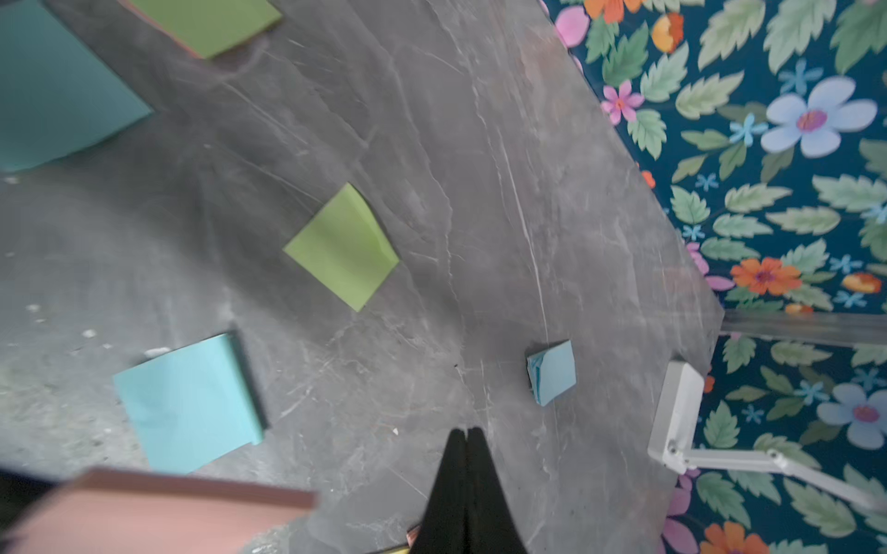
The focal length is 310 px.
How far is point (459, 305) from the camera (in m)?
0.322
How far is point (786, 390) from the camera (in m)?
0.520
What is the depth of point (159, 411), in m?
0.202
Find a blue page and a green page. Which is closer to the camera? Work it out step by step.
Blue page: at (186, 399), depth ≈ 20.9 cm
Green page: at (343, 249), depth ≈ 26.7 cm
Comparison: 20.9 < 26.7
Answer: blue page
